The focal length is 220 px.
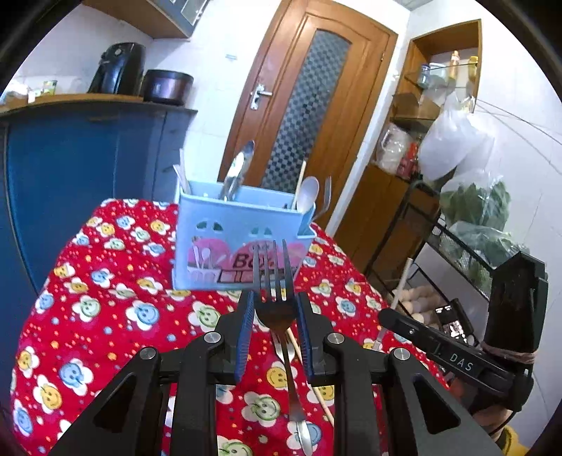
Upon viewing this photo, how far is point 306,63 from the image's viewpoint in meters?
1.044

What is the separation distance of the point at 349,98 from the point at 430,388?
157.1 cm

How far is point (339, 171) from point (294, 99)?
1.933ft

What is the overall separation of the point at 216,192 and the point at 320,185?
4.309 ft

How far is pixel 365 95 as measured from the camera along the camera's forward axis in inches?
45.53

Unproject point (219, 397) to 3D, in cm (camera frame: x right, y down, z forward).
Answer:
(-5.4, 14.9, 16.2)

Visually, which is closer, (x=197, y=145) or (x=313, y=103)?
(x=313, y=103)

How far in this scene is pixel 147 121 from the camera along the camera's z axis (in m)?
0.703

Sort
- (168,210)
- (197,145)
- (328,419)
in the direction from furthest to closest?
1. (197,145)
2. (168,210)
3. (328,419)

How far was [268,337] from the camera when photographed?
24.7 centimetres

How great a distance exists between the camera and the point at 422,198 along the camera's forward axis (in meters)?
0.803

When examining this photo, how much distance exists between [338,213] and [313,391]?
148.5 cm

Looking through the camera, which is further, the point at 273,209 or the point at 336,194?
the point at 336,194

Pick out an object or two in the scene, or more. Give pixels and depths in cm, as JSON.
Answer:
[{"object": "metal fork", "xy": [275, 312], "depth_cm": 11.7}, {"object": "wooden door", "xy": [309, 105], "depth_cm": 120.4}, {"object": "light blue utensil box", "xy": [242, 239], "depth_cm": 25.1}]

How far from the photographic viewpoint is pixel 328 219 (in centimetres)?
161.0

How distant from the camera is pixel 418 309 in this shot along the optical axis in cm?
45.2

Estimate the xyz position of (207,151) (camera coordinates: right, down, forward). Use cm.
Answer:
(-46.6, -60.5, 132.8)

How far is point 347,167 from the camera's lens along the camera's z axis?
141.7 centimetres
